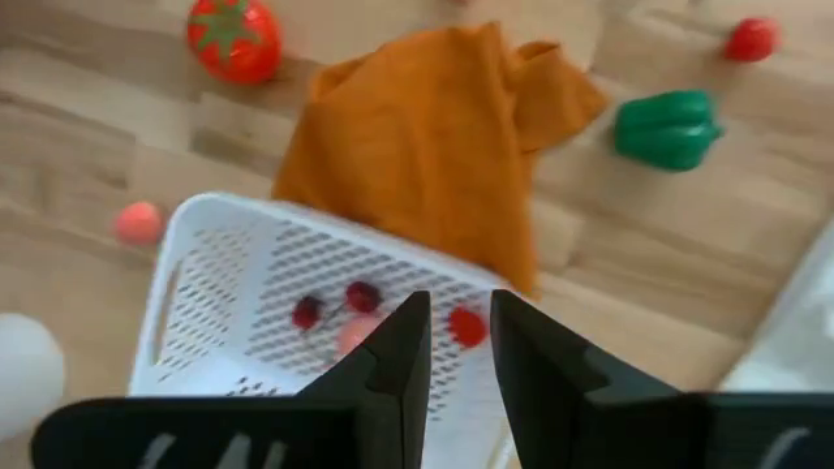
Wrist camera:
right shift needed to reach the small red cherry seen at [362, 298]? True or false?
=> false
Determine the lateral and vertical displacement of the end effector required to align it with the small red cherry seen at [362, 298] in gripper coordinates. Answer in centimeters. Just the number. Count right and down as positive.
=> -5.1, 8.0
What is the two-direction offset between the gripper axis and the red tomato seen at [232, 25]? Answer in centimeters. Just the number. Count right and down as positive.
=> -12.5, -8.5
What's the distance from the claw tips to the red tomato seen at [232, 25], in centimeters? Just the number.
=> 23.3
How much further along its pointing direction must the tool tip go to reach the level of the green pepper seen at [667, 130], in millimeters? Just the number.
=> 143
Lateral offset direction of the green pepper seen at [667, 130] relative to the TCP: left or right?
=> right
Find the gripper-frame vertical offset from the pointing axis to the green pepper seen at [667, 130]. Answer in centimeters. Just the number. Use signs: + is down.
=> -2.8
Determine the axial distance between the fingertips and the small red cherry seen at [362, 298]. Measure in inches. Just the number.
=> 5.7
